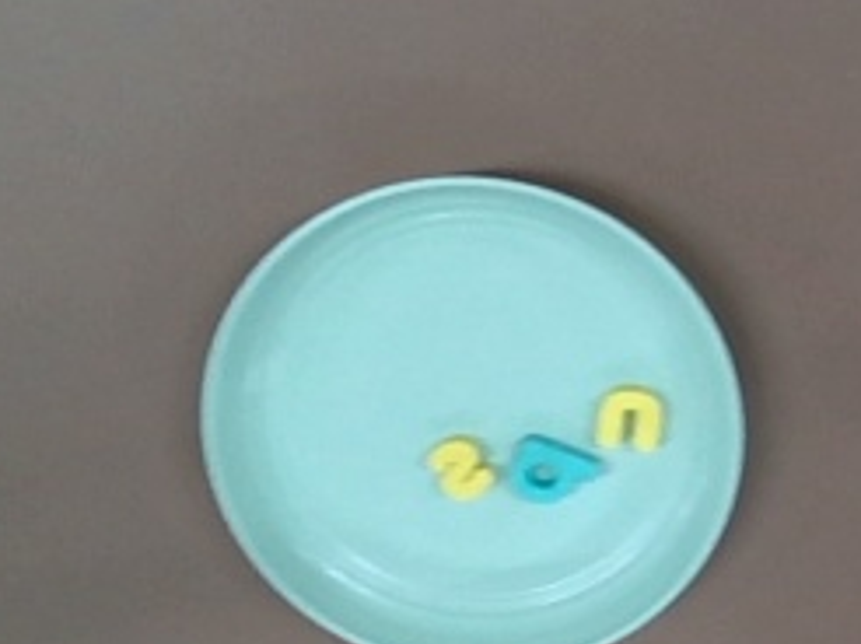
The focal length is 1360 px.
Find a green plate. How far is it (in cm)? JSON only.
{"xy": [320, 540], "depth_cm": 53.9}
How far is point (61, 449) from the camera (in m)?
0.534
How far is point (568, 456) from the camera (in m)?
0.524
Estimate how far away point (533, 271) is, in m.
0.497
